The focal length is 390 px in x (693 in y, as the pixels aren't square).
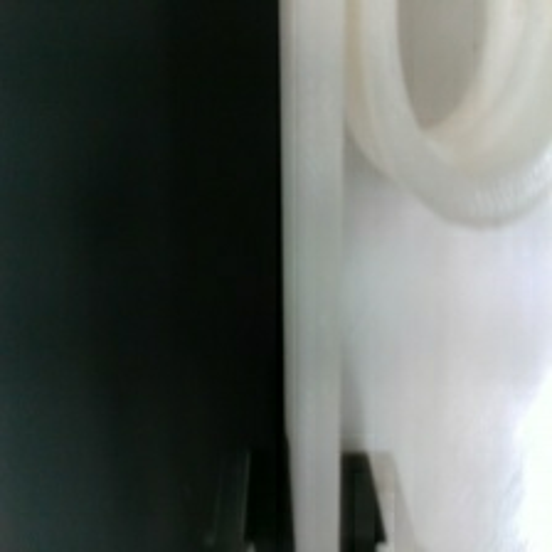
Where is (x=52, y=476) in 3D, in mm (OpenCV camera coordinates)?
(-54, 27, 92)

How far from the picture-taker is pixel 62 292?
3.41 inches

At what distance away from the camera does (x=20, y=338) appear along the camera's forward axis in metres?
0.09

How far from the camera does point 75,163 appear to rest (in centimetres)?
8.3

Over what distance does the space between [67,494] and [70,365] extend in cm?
1.8

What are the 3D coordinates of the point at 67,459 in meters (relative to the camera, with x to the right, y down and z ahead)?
(-0.050, 0.025, 0.092)

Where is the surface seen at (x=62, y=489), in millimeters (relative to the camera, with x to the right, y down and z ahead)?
(-52, 29, 93)

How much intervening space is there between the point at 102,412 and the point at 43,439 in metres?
0.01

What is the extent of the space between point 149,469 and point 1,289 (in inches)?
1.55

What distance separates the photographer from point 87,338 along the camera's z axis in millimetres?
89

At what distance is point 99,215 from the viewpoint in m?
0.09

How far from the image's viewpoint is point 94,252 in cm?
8.6

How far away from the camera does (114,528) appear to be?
0.10m

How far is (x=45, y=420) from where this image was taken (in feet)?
0.30

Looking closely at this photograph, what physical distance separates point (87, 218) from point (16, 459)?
0.04m

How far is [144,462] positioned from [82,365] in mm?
19

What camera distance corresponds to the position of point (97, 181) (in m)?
0.08
